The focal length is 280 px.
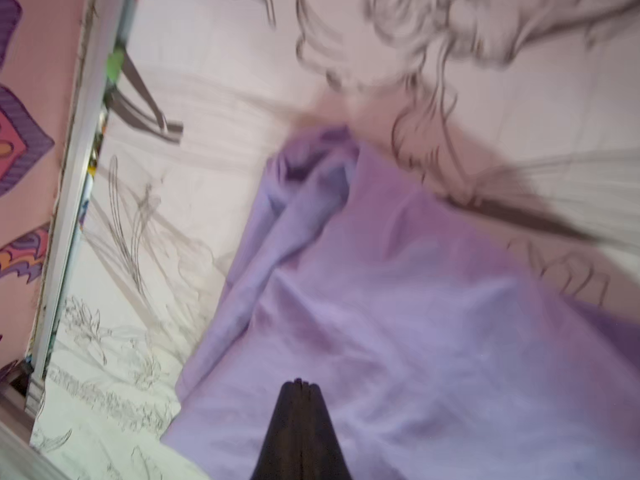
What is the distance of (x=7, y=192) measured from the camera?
0.19 meters

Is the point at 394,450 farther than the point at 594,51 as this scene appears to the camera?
Yes

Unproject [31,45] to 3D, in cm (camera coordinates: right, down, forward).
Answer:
(-16.3, -10.3, 14.9)

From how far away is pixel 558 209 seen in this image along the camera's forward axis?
105 millimetres

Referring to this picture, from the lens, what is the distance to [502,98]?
3.86 inches

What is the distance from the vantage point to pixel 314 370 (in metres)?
0.13

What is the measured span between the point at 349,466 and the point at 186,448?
0.10 meters

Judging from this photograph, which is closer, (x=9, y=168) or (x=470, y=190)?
(x=470, y=190)

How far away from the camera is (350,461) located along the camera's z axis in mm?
144

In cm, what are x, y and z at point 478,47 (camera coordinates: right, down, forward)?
(5.1, -5.9, 9.5)

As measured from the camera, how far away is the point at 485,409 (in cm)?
11.7

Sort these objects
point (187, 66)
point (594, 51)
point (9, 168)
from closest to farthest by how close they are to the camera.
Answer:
point (594, 51), point (187, 66), point (9, 168)

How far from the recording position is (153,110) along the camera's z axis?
0.424 feet

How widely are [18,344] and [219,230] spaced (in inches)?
14.01

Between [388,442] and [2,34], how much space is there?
0.27 meters

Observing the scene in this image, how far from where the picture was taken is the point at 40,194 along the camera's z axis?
0.687ft

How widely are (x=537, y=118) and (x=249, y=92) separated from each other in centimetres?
10.5

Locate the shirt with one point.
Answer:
(413,341)
